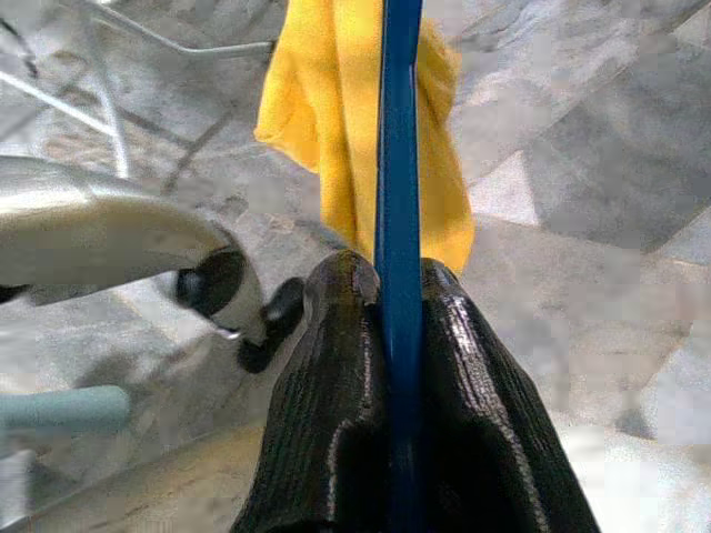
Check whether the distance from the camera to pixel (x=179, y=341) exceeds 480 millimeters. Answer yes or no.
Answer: Yes
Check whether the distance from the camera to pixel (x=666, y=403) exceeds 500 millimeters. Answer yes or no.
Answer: Yes
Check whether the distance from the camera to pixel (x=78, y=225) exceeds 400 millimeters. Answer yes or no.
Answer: No
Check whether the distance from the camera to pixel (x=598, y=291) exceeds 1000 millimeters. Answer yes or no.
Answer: No
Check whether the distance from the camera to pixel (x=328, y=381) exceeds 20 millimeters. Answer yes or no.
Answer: Yes
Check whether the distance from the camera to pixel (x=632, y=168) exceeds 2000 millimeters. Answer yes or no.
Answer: No
